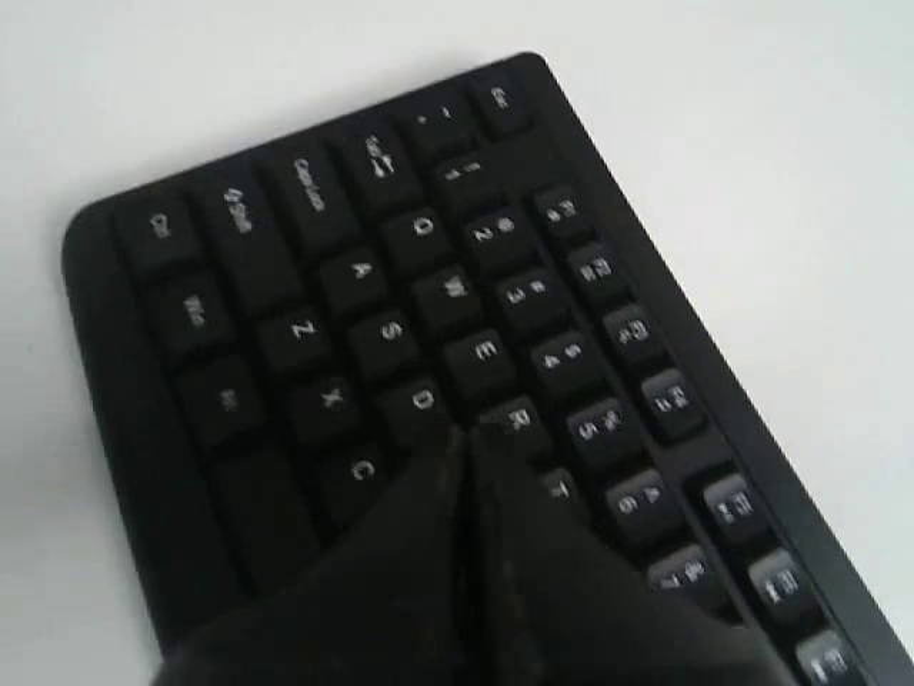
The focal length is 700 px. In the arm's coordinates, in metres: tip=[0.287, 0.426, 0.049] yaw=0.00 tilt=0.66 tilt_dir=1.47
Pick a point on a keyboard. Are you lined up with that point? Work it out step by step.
Keyboard: at (430, 257)
Where the gripper would land if it went straight down: (445, 517)
Gap right in the image ~ -0.005 m
Gap up in the image ~ 0.063 m
Image right, in the arm's axes = (cos(yaw), sin(yaw)) = (cos(0.00), sin(0.00)) = (1.000, 0.000)
Image up, in the arm's axes = (-sin(yaw), cos(yaw)) = (0.000, 1.000)
Move = gap right * image right + gap up * image up = -0.005 * (1.000, 0.000) + 0.063 * (0.000, 1.000) = (-0.005, 0.063) m
Goal = tip + move = (0.287, 0.426) + (-0.005, 0.063) = (0.282, 0.489) m
Distance to move = sqrt((-0.005)**2 + 0.063**2) = 0.063 m
Lined up (within 0.02 m)? 0.063 >= 0.02, so no
